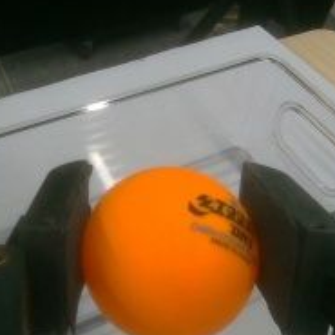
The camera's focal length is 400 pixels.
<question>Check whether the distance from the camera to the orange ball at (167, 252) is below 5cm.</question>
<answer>no</answer>
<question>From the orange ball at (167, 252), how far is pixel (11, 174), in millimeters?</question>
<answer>approximately 142mm</answer>
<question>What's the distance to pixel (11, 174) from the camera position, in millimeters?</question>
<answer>approximately 193mm</answer>
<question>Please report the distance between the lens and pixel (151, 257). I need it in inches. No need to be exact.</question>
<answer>approximately 3in</answer>
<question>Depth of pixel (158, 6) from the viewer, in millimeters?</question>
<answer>approximately 1298mm</answer>
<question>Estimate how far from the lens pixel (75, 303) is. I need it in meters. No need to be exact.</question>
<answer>approximately 0.08m</answer>
